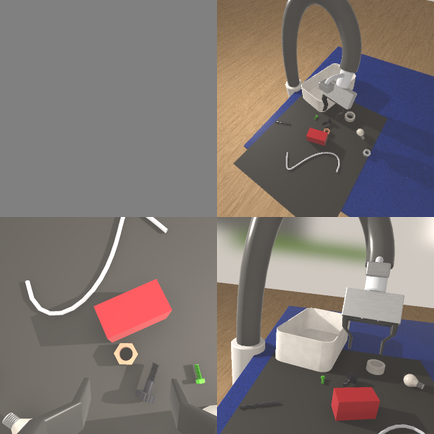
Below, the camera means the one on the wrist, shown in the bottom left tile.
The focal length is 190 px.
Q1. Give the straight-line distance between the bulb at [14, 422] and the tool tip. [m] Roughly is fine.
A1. 0.16m

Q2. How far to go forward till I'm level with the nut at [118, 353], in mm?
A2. 86mm

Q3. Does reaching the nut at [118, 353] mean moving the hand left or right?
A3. left

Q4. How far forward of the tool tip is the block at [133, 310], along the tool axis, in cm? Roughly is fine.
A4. 8cm

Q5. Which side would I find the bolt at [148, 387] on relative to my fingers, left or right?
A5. right

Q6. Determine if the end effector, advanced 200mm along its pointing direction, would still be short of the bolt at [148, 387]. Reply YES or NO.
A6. NO

